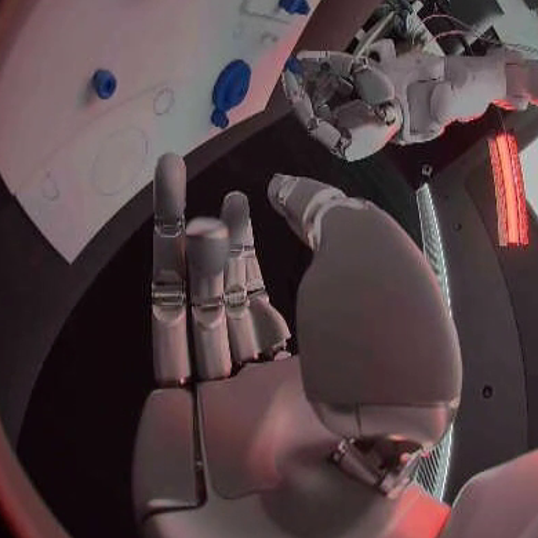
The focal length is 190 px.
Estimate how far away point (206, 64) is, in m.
0.14
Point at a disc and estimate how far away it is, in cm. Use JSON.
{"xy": [231, 84], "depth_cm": 18.4}
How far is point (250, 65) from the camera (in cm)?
20.3
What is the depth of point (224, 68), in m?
0.17
